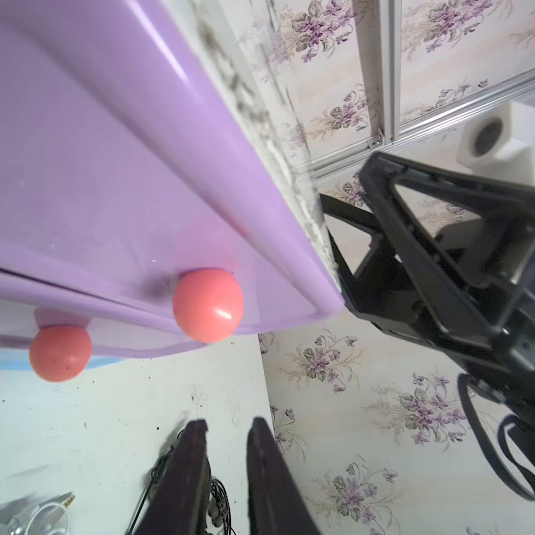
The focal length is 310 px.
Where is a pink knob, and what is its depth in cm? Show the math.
Pixel: (208, 297)
Edges: (208, 269), (208, 343)
Size in the image = 343 - 269 = 74 px
Actual size: about 2.2 cm
Depth = focal length * actual size / size in the image = 310 * 2.2 / 74 = 9.2 cm
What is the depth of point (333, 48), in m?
0.531
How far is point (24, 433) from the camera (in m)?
0.215
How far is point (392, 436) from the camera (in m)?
0.595
